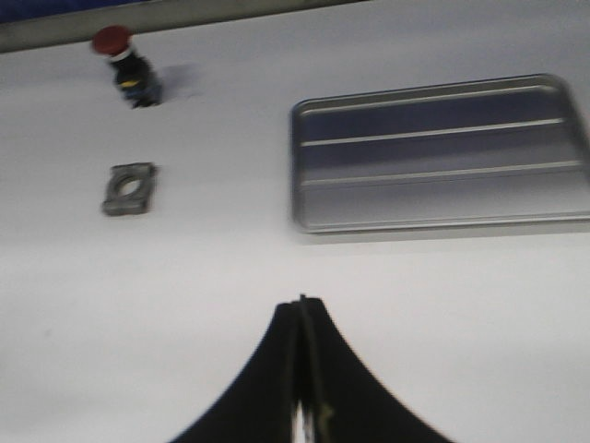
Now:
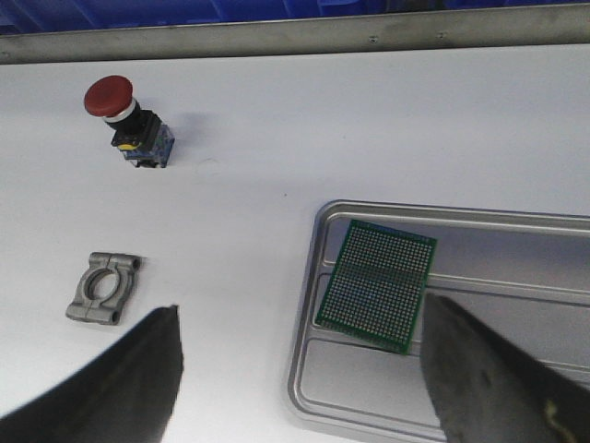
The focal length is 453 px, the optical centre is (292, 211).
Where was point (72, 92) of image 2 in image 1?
[63, 66]
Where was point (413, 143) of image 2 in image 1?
[351, 60]
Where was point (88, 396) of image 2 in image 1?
on the gripper
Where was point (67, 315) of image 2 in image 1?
[103, 210]
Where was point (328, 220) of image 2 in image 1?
[300, 116]
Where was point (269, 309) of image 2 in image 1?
[267, 179]
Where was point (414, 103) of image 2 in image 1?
[347, 36]
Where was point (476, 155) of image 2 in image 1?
[397, 61]
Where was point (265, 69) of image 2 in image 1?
[227, 29]
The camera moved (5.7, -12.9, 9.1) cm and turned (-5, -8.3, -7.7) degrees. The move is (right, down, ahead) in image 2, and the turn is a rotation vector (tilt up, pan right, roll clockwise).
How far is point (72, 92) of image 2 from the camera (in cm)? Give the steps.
Match in image 1: (63, 66)
Lens distortion: small
Without the rotation = (63, 66) rotated by (5, 8.3, 7.7) degrees = (157, 6)
Shift in y = 6 - 92 = -86 px
Pixels from centre = 6 - 211 = -205 px
Depth = (focal length * move down - pixels from centre * move ahead) / shift = (453 * (-12.9) - (-205) * 9.1) / (-86) = (-5843.7 - (-1865.5)) / (-86) = -3978.2 / (-86) = 46.3 cm
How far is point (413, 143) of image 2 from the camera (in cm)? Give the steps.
Match in image 1: (351, 60)
Lens distortion: small
Without the rotation = (351, 60) rotated by (5, 8.3, 7.7) degrees = (447, 23)
Shift in y = 23 - 143 = -120 px
Pixels from centre = 23 - 211 = -188 px
Depth = (focal length * move down - pixels from centre * move ahead) / shift = (453 * (-12.9) - (-188) * 9.1) / (-120) = (-5843.7 - (-1710.8)) / (-120) = -4132.9 / (-120) = 34.4 cm
